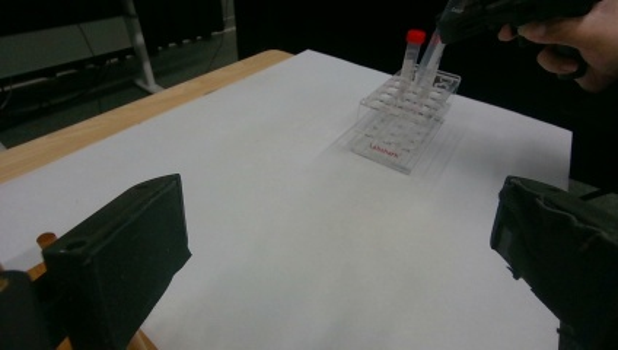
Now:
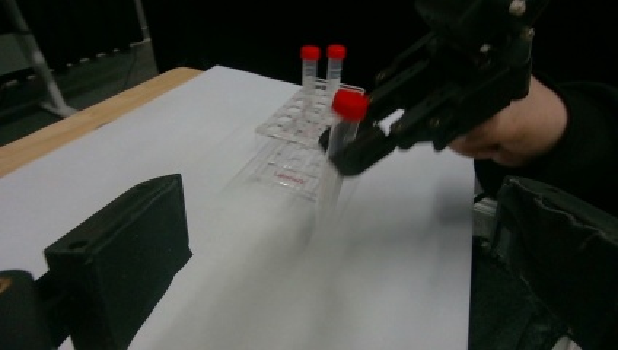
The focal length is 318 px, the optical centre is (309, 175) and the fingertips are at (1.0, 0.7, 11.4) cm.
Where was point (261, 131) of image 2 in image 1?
[364, 103]
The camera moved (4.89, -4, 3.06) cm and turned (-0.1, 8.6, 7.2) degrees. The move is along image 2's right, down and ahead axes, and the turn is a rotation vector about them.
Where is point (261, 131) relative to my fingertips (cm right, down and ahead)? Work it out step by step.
In image 1: (364, 103)
Lens distortion: small
With the camera's turn undone = (364, 103) rotated by (0.1, -8.6, -7.2) degrees = (307, 100)
Parallax in x = 307 − 261 = 46 px
Pixels from centre = 307 − 309 = -2 px
Depth = (focal length × move right − pixels from centre × move ahead) ÷ parallax = (318 × 4.89 − (-2) × 3.06) ÷ 46 = (1555.02 − (-6.12)) ÷ 46 = 1561.14 ÷ 46 = 33.9 cm
Right of the camera = (x − centre x) × depth ÷ focal length = (261 − 309) × 33.9 ÷ 318 = -5.1 cm
Down from the camera = (y − centre y) × depth ÷ focal length = (131 − 175) × 33.9 ÷ 318 = -4.7 cm
From the fingertips = (right, down, depth) − fingertips = (-5.1, -4.7, 33.9) − (1.0, 0.7, 11.4) = (-6.1, -5.4, 22.5) cm
Would closing now pinch that exact spot? no
